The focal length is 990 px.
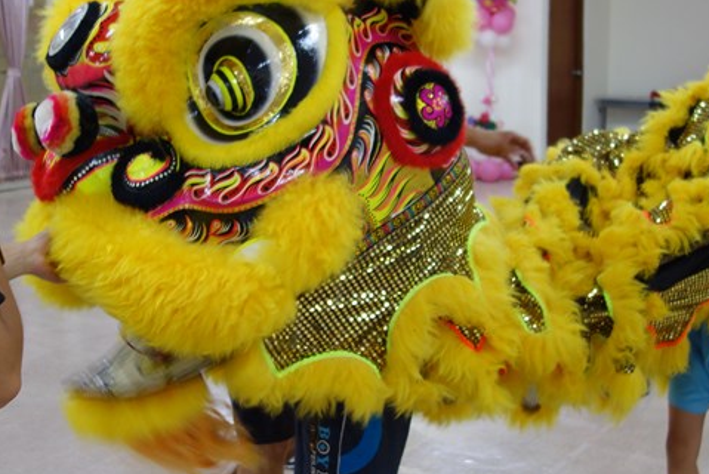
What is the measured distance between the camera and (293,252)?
1437 mm

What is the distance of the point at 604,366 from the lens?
5.88 ft

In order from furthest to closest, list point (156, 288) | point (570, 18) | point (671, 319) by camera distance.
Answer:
point (570, 18), point (671, 319), point (156, 288)

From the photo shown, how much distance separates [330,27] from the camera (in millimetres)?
1518

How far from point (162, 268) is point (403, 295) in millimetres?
369

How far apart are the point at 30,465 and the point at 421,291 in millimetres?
1938

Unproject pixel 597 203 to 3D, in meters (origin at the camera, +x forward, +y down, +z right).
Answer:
(2.06, -0.07, 0.51)

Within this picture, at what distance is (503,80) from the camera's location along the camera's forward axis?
975 cm

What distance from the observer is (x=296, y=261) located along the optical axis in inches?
56.7

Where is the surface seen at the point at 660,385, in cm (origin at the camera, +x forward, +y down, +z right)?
(193, 29, 59)

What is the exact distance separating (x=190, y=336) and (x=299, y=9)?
523mm

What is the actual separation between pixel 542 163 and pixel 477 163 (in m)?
6.30

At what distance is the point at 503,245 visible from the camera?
5.64 ft

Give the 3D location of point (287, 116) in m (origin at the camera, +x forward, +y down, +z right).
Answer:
(1.47, -0.18, -0.10)

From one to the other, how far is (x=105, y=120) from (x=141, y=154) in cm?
9

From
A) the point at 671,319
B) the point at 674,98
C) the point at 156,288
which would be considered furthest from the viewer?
the point at 674,98

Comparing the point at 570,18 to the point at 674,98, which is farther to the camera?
the point at 570,18

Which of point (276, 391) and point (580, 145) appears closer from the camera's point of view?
point (276, 391)

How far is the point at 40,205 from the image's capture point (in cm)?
165

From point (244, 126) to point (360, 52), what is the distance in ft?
0.76

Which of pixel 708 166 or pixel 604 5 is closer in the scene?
pixel 708 166

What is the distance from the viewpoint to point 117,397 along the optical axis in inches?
62.2

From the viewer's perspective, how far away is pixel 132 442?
159 centimetres
